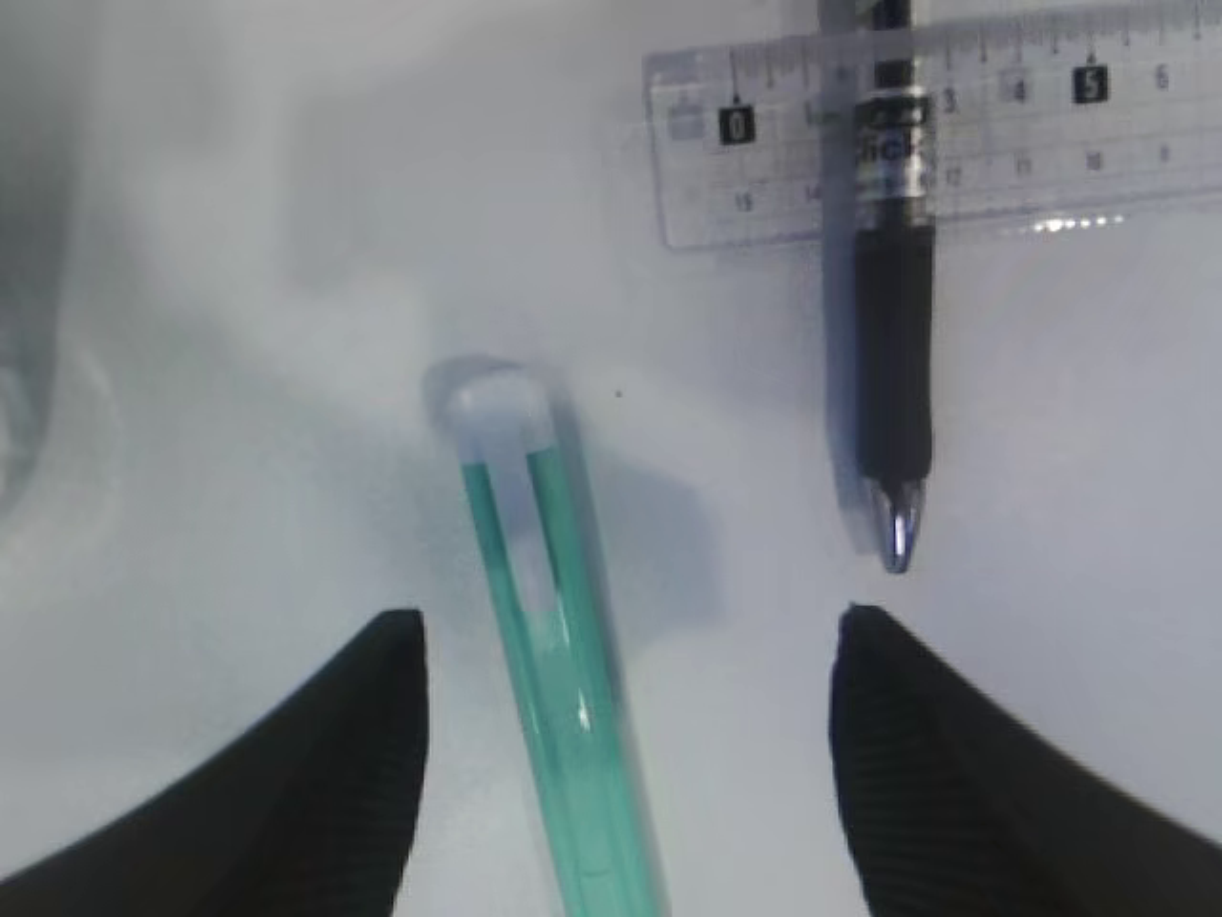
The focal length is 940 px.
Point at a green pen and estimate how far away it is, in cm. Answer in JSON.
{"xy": [499, 415], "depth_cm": 14.6}
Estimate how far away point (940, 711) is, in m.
0.09
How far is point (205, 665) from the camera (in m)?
0.16
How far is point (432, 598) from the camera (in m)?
0.15
